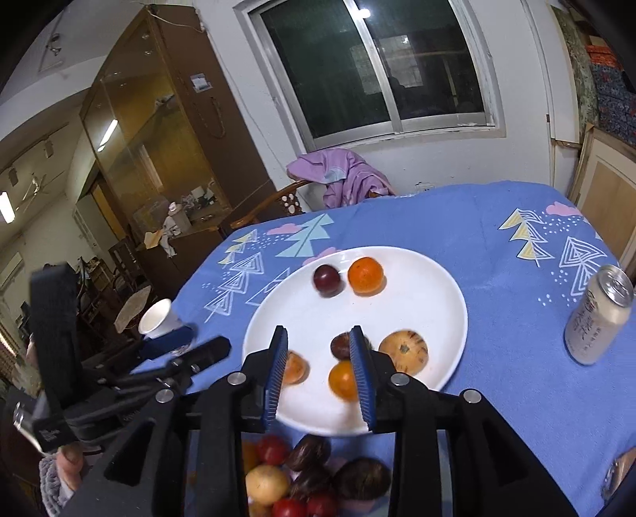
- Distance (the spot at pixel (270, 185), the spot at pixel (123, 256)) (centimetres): 132
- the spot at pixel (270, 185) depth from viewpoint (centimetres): 145
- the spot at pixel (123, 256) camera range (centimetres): 148
